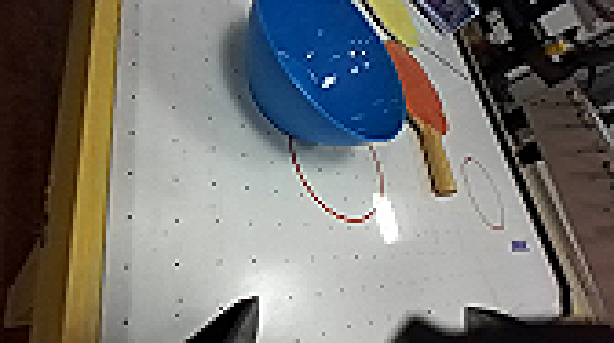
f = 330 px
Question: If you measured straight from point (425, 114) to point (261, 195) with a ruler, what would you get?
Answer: 327 mm

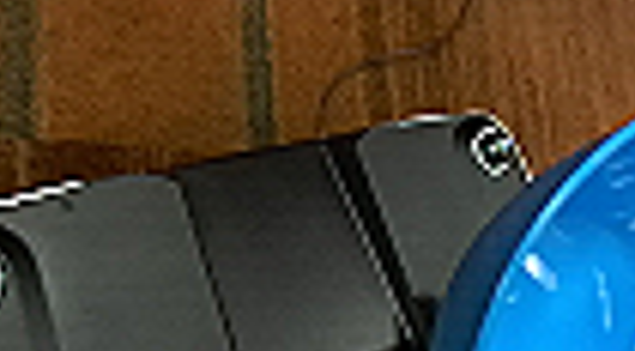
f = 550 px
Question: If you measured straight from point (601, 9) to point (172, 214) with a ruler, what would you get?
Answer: 1247 mm

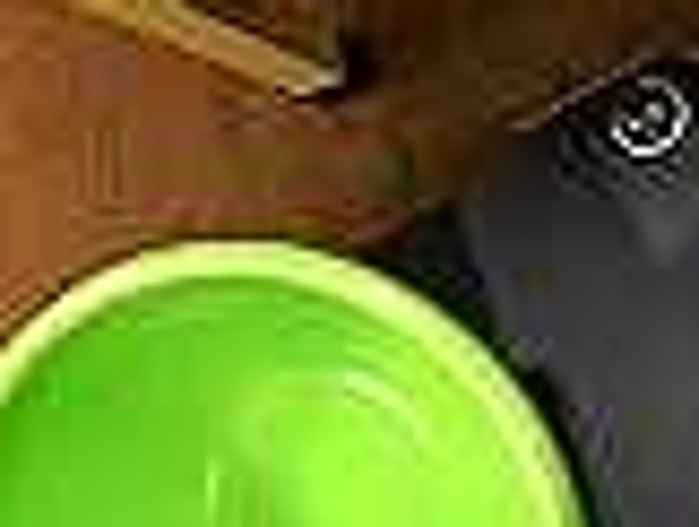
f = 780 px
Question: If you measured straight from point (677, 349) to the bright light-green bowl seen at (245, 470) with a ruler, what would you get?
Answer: 395 mm

